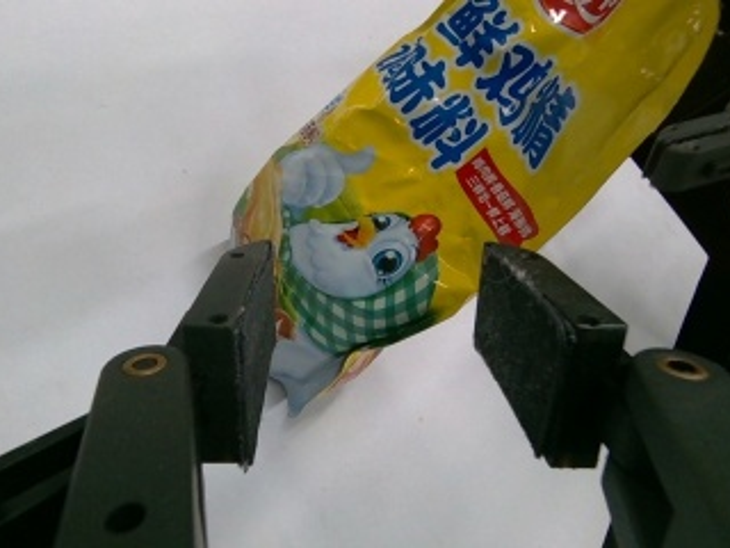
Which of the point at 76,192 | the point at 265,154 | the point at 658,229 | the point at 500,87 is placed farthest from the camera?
the point at 658,229

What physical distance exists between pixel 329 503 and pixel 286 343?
0.08 metres

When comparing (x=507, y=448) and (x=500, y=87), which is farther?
(x=507, y=448)

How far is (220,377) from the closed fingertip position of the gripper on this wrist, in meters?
0.05

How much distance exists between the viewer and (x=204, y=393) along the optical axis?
77 mm

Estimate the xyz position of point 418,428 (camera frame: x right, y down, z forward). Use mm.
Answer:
(27, 78, 253)

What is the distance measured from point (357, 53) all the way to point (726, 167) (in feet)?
0.79

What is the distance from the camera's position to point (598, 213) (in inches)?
18.60

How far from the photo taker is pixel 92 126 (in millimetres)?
218

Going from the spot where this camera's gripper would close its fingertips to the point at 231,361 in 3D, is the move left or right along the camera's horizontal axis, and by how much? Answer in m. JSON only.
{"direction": "left", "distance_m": 0.022}

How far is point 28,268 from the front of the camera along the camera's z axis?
0.18 meters

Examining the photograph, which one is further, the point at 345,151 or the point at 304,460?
the point at 304,460

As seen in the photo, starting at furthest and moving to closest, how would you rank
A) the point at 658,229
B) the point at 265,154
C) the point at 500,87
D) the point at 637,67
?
1. the point at 658,229
2. the point at 265,154
3. the point at 500,87
4. the point at 637,67

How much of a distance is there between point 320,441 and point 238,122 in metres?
0.17

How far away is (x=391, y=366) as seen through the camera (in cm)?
26.0

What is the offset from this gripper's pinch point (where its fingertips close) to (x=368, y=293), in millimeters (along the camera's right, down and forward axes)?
(-1, 4, 50)

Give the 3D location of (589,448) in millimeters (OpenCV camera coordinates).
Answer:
(37, 29, 84)

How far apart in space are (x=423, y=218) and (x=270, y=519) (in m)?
0.13

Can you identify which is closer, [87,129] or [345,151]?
[345,151]

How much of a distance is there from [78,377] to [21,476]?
5.02 inches

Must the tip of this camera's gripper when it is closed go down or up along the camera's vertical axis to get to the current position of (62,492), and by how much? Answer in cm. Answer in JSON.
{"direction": "down", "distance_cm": 2.6}

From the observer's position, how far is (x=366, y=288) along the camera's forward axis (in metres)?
0.16

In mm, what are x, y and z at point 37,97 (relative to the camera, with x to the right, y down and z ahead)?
(-146, -79, 209)

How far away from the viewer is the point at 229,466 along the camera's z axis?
0.19 metres

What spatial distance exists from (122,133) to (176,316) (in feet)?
0.31

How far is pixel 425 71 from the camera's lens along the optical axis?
0.555ft

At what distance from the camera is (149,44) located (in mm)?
258
